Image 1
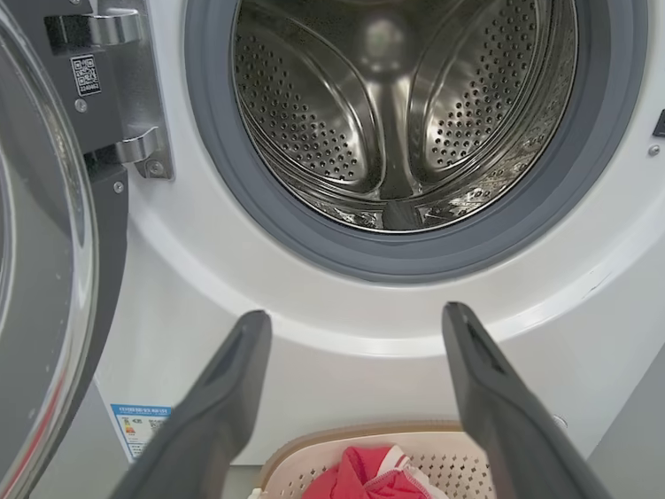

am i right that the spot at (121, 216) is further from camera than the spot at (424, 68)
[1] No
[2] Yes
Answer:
[1]
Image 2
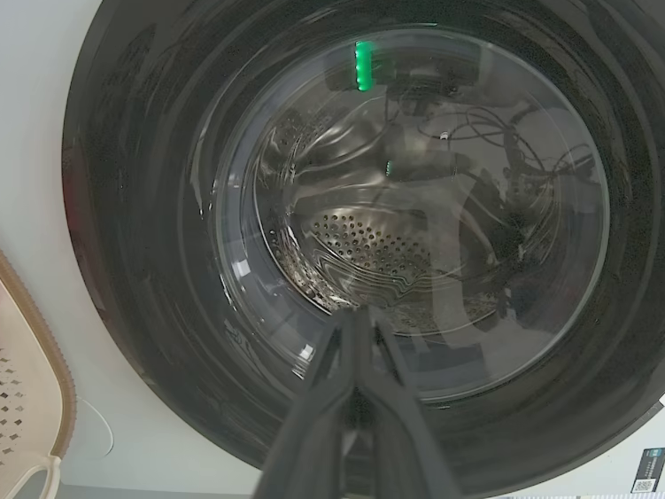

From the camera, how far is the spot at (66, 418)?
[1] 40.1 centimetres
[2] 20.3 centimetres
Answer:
[1]
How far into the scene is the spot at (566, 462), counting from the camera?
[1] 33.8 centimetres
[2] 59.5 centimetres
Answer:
[1]
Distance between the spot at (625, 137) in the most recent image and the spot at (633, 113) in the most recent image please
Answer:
1.6 centimetres.
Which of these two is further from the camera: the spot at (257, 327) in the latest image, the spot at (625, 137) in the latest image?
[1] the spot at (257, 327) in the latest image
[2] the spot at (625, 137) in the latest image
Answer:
[1]
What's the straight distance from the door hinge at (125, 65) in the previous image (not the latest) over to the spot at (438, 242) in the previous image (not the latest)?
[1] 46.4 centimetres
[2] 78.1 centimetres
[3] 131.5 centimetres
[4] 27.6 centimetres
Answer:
[4]
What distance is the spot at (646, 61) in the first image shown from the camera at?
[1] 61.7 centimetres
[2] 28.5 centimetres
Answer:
[2]
